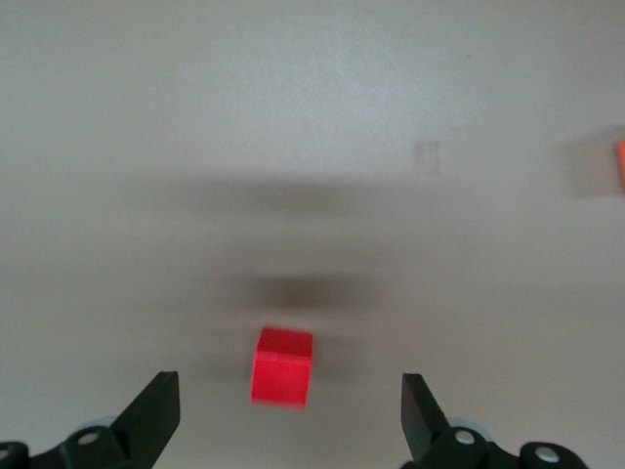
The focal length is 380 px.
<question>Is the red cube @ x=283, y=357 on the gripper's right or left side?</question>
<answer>left</answer>
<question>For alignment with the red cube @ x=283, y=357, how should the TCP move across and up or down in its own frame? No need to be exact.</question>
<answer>left 2 cm, down 5 cm</answer>
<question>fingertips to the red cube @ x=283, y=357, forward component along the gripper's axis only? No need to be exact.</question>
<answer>14 cm</answer>
